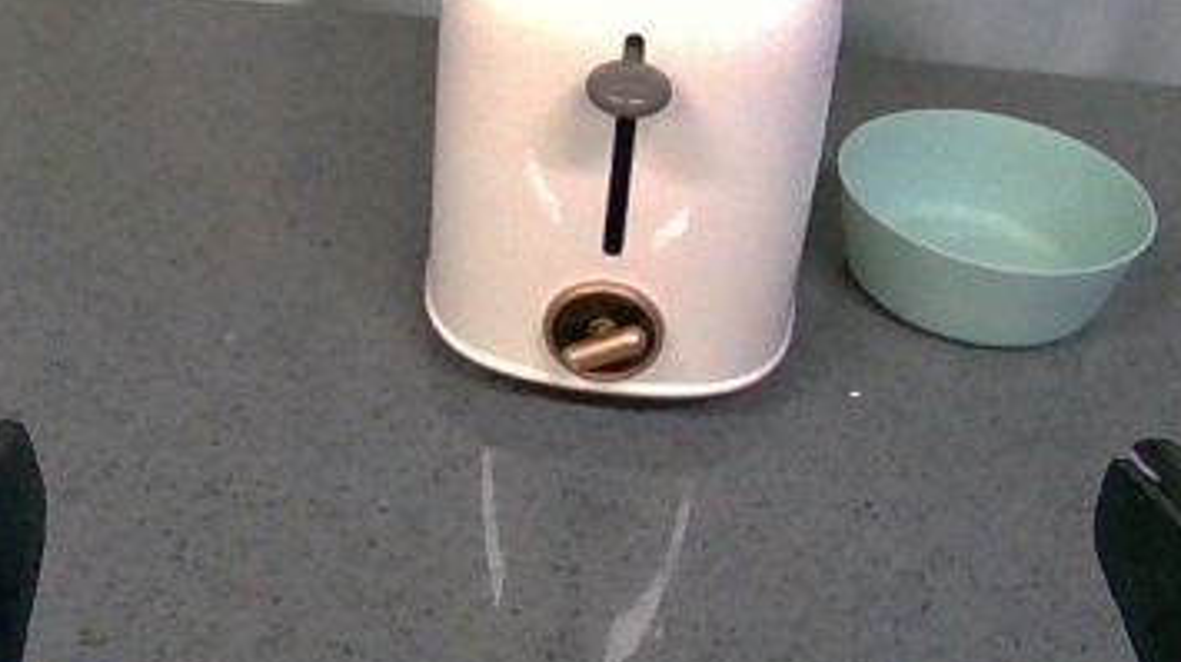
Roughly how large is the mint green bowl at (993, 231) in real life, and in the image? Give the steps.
Real span ≈ 11.4 cm
Edge pixels: (846, 227), (1156, 227)
Span in pixels = 1156 - 846 = 310 px
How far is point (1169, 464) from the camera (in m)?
0.09
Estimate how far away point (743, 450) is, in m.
0.45
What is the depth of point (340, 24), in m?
0.75
